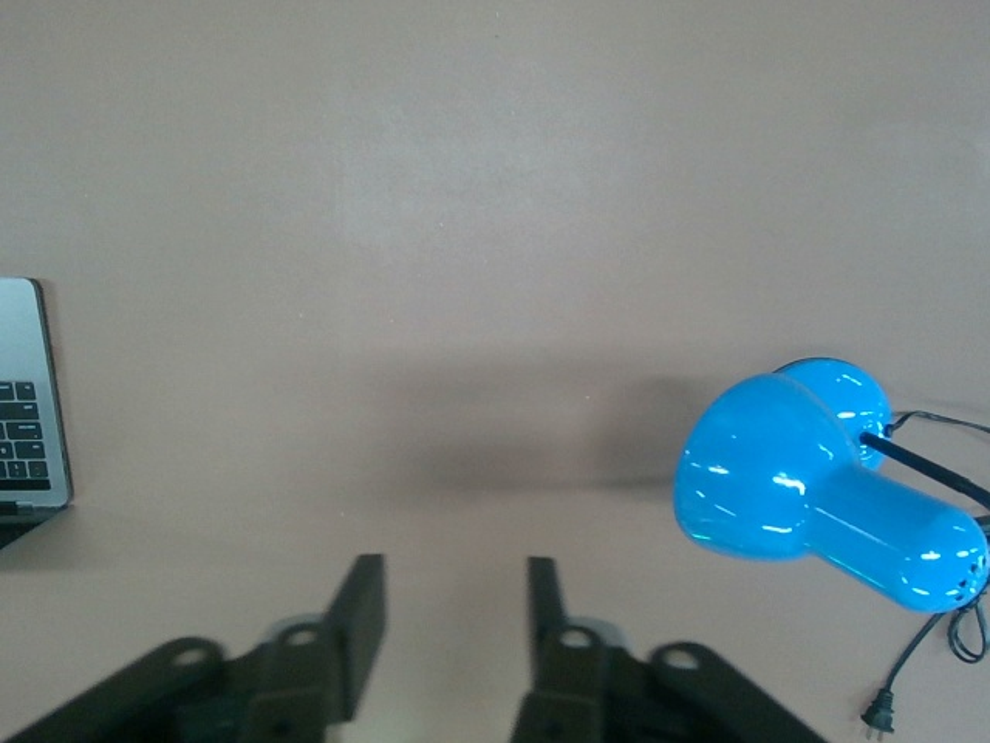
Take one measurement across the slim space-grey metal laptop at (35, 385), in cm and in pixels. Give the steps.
Real size ≈ 22.4 cm
Endpoints: (35, 282), (35, 525)
Size in the image = 525 - 282 = 243 px
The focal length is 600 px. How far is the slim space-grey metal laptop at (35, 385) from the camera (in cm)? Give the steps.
Distance from the camera = focal length × real size / size in the image = 600 × 22.4 / 243 = 55.3 cm
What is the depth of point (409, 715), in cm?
61.3
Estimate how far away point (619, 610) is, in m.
0.59
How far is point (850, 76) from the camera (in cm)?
50.0
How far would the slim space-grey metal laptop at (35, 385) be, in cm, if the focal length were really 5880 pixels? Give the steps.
Distance from the camera = focal length × real size / size in the image = 5880 × 22.4 / 243 = 542.0 cm
